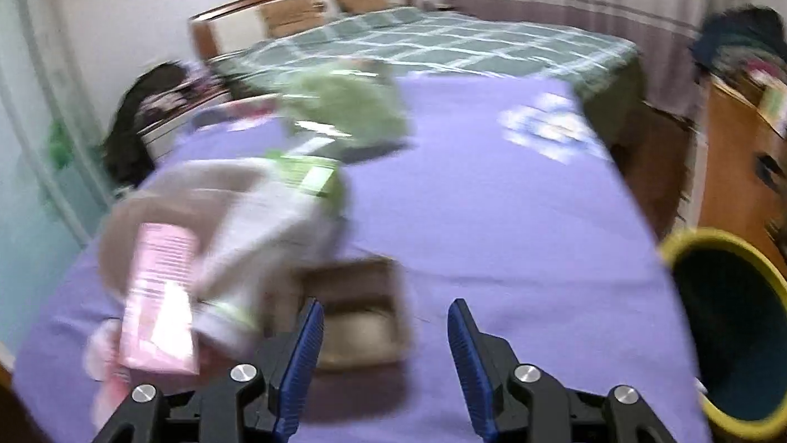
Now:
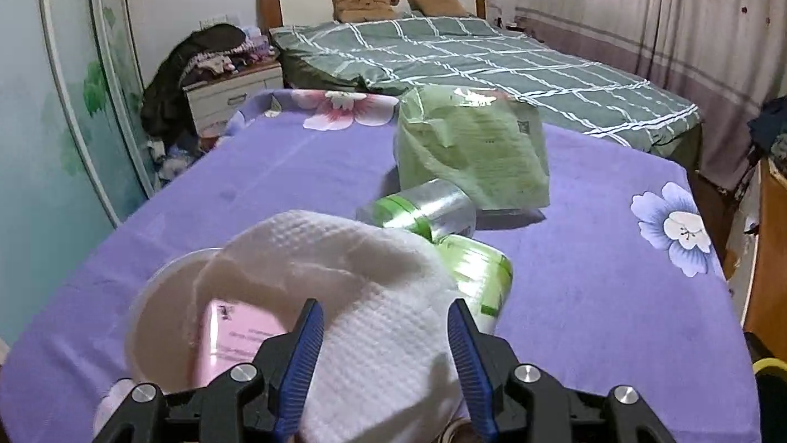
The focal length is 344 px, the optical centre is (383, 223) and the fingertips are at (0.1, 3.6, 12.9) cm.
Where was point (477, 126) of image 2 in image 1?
[340, 87]
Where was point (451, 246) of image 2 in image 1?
[298, 163]
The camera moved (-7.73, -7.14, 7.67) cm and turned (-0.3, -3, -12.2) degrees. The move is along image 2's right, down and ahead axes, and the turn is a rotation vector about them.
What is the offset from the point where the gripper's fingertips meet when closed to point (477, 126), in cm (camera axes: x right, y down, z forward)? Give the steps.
Same point in image 1: (340, 87)
Lens distortion: too large to triangulate
Depth: about 27.7 cm
Right of the camera: about 8.0 cm
Down from the camera: about -8.3 cm
Offset = (right, down, depth) - fingertips = (8.0, -8.3, 27.7) - (0.1, 3.6, 12.9) = (7.9, -11.9, 14.8) cm
Between the fingers? no
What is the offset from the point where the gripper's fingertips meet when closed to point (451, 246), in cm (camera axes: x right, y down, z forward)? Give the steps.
Same point in image 1: (298, 163)
Lens distortion: small
With the camera's turn undone = (298, 163) rotated by (0.3, 3, 12.2) degrees = (331, 147)
Parallax in x = 331 - 451 = -120 px
Pixels from centre = 331 - 383 = -52 px
Depth = (focal length * move right - pixels from centre * move ahead) / parallax = (344 * (-7.73) - (-52) * 7.67) / (-120) = (-2659.12 - (-398.84)) / (-120) = -2260.28 / (-120) = 18.8 cm
Right of the camera = (x - centre x) * depth / focal length = (451 - 383) * 18.8 / 344 = 3.7 cm
Down from the camera = (y - centre y) * depth / focal length = (246 - 223) * 18.8 / 344 = 1.3 cm
Offset = (right, down, depth) - fingertips = (3.7, 1.3, 18.8) - (0.1, 3.6, 12.9) = (3.6, -2.3, 5.9) cm
Between the fingers? no
